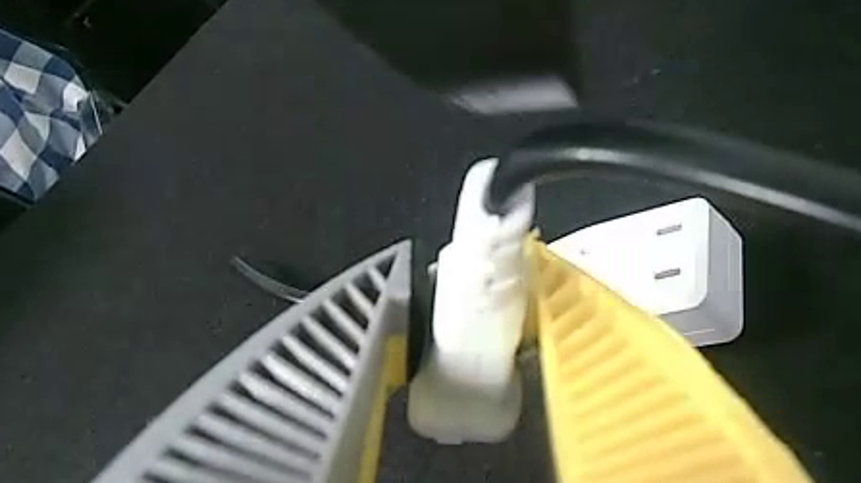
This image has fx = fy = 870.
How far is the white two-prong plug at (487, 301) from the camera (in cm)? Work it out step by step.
True size: about 1.2 cm
Endpoints: (432, 298), (526, 304)
Size in pixels = sqrt((526 - 432)^2 + (304 - 298)^2) = 94 px
Distance from the camera = focal length * true size / size in pixels = 870 * 1.2 / 94 = 11.1 cm
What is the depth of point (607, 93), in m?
0.274
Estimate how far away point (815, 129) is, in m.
0.229
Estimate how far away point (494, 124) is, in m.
0.291
